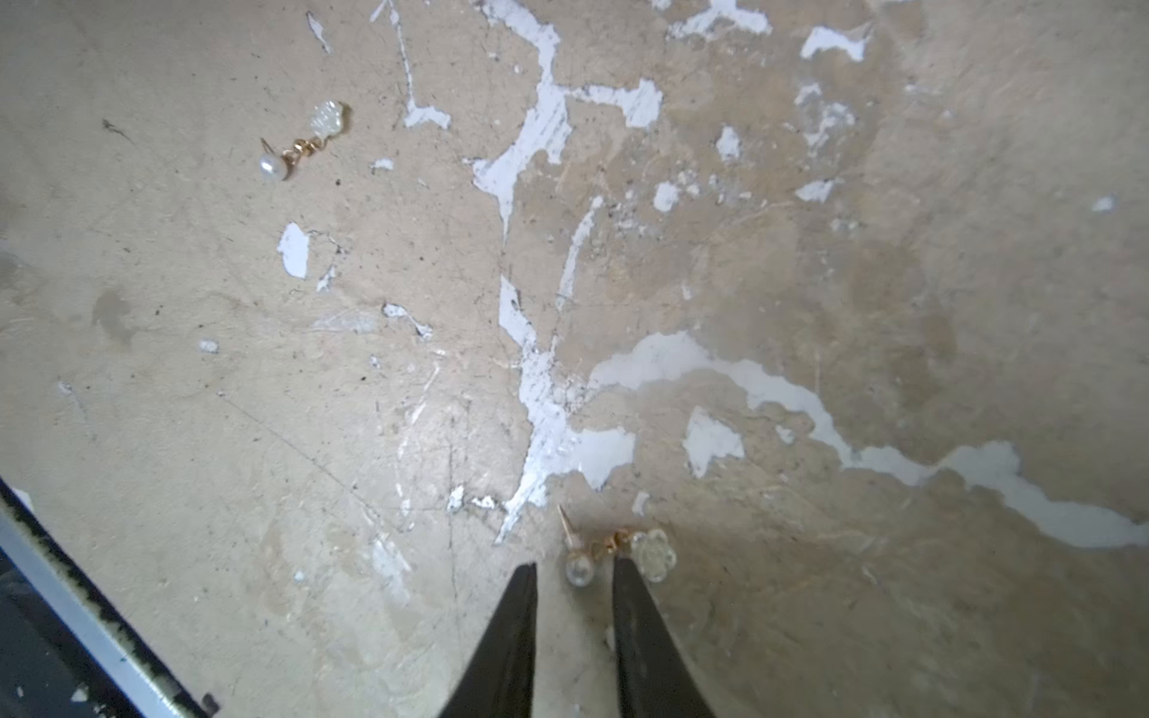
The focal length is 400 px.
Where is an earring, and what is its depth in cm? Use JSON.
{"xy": [277, 166], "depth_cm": 13.2}
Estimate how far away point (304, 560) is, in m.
0.124
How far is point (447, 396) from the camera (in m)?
0.120
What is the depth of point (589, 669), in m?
0.109
